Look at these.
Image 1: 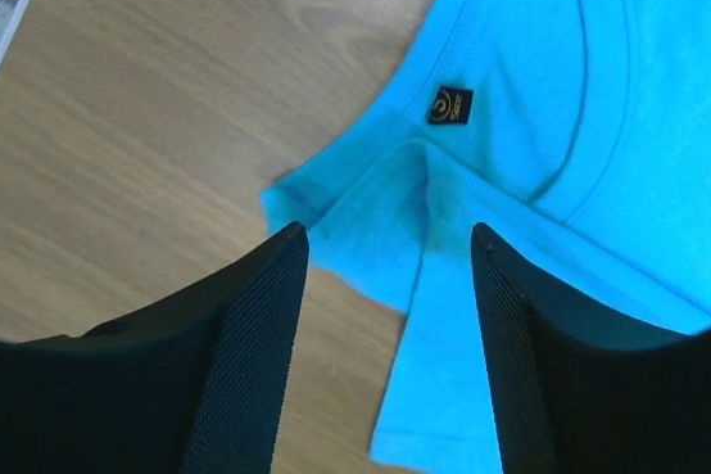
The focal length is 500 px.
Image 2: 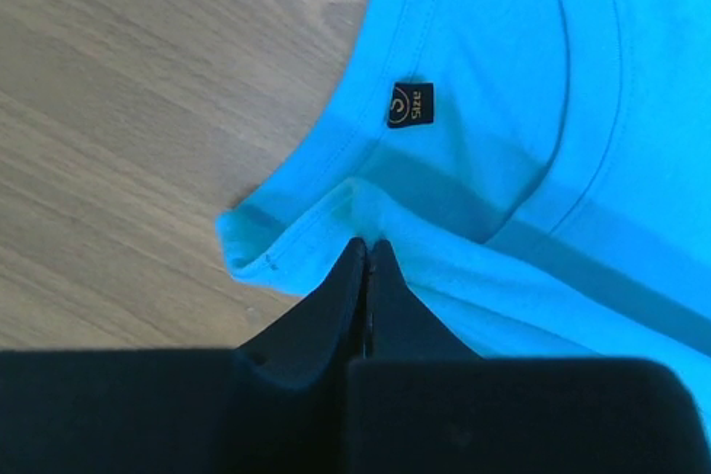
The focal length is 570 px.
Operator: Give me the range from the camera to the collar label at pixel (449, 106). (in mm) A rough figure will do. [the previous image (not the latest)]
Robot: About 207 mm.
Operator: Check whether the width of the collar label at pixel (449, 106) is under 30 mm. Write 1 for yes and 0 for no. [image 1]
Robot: 1
